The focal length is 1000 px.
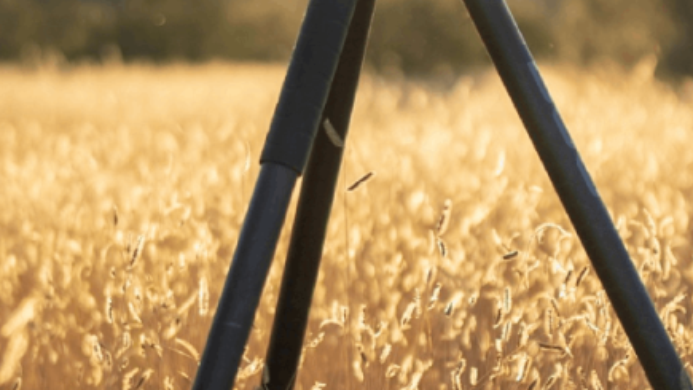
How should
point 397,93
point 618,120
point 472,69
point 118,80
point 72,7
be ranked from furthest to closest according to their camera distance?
point 72,7 > point 472,69 > point 118,80 > point 397,93 > point 618,120

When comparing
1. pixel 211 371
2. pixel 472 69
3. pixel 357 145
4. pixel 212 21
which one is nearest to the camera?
pixel 211 371

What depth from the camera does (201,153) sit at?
5.62 metres

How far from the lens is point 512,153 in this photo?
5560mm

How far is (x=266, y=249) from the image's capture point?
5.08ft

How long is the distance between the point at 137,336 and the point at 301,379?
1.85 ft

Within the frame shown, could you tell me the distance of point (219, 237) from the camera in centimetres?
332

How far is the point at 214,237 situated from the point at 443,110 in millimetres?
6599

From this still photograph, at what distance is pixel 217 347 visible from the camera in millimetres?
1506

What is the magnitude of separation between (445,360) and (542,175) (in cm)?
195

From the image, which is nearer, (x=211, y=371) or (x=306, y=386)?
(x=211, y=371)

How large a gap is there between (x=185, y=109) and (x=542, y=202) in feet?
23.3

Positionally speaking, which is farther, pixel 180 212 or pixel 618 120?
pixel 618 120

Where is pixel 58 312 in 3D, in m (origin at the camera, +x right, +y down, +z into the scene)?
(-0.87, 0.35, 3.13)

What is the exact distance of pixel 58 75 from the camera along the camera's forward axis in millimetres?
16980

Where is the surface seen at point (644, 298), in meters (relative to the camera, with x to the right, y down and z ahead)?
(0.52, 0.18, 1.73)

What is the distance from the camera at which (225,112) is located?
9.86 m

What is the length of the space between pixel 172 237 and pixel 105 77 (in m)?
13.9

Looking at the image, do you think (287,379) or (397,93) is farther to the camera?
(397,93)

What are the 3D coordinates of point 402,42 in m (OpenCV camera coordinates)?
(1.42, -3.89, 25.12)

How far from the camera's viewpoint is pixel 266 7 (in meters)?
36.7

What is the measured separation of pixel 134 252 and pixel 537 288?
5.65ft

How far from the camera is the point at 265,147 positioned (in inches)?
63.0
